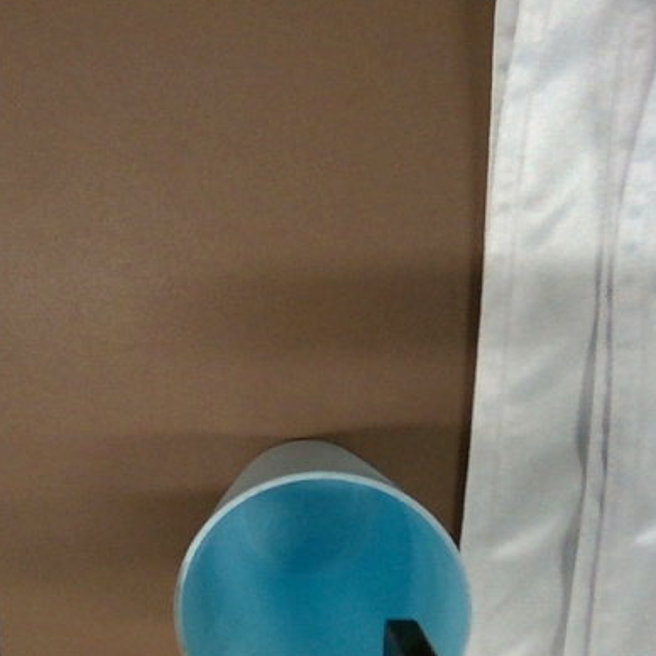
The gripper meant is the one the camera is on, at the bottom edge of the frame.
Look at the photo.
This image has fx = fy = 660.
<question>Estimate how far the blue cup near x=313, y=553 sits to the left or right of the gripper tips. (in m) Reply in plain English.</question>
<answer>The off-center distance of the blue cup near x=313, y=553 from the gripper centerline is 0.041 metres to the right.</answer>
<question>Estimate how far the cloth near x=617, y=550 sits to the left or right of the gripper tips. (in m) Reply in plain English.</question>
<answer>The off-center distance of the cloth near x=617, y=550 from the gripper centerline is 0.154 metres to the right.</answer>
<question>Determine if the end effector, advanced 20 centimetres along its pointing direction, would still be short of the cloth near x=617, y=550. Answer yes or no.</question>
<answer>no</answer>
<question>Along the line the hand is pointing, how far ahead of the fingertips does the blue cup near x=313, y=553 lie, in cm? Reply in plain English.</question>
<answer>The along-axis distance from the fingertips to the blue cup near x=313, y=553 works out to 8.7 centimetres.</answer>
